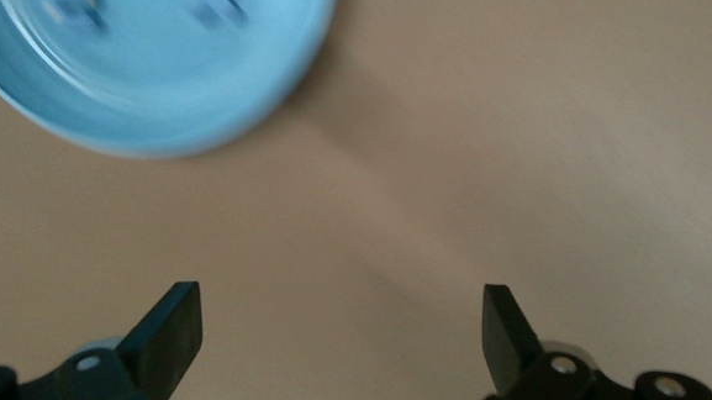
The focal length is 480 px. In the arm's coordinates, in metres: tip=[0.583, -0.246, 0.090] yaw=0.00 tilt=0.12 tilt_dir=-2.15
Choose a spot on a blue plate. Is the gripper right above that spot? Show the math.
Blue plate: at (158, 51)
Going straight down, the gripper lands at: (364, 211)
Error right in the picture ≈ -0.102 m
Error up in the picture ≈ 0.088 m
Picture right, in the arm's axes = (cos(yaw), sin(yaw)) = (cos(0.00), sin(0.00)) = (1.000, 0.000)
Picture up, in the arm's axes = (-sin(yaw), cos(yaw)) = (0.000, 1.000)
Move = error right × picture right + error up × picture up = -0.102 × (1.000, 0.000) + 0.088 × (0.000, 1.000) = (-0.102, 0.088) m
Goal = tip + move = (0.583, -0.246) + (-0.102, 0.088) = (0.481, -0.158) m
Distance to move = √((-0.102)² + 0.088²) = 0.135 m
Lined up (within 0.02 m)? 0.135 ≥ 0.02, so no
